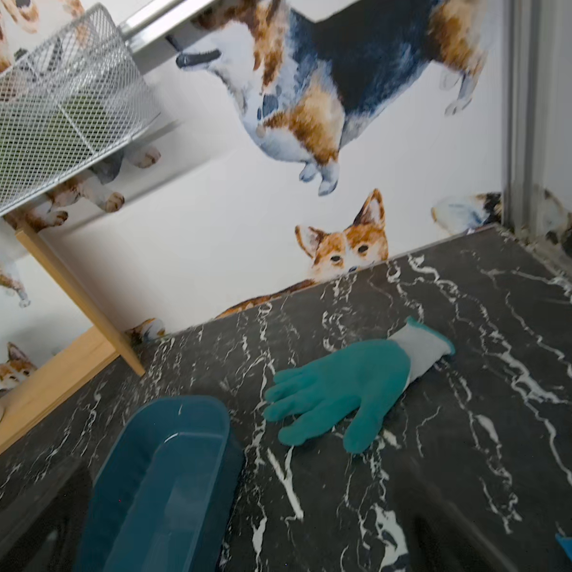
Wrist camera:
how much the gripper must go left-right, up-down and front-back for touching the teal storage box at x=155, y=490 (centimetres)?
left 11.4, down 31.5, forward 19.9
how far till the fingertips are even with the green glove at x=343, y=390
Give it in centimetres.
22.8
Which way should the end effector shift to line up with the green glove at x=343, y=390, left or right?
right
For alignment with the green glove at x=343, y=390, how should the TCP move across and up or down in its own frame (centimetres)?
right 11.6, down 18.3
